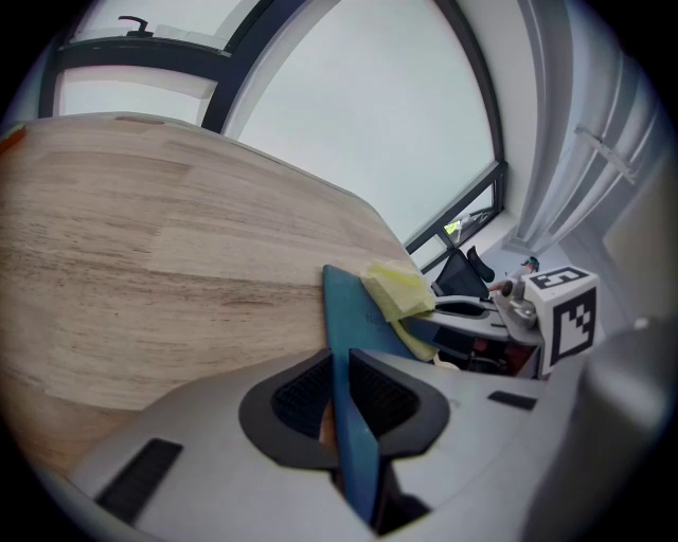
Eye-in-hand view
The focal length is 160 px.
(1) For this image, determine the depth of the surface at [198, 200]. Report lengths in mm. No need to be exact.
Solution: 115 millimeters.
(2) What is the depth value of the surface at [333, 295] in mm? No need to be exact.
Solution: 140 millimeters.
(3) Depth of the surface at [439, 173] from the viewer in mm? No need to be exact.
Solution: 911 millimeters.
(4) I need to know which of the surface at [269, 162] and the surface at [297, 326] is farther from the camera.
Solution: The surface at [269, 162].
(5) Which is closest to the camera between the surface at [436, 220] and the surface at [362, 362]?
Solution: The surface at [362, 362].
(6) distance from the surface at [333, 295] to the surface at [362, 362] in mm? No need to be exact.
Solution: 63 millimeters.
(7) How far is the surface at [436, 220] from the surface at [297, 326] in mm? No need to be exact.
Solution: 1571 millimeters.
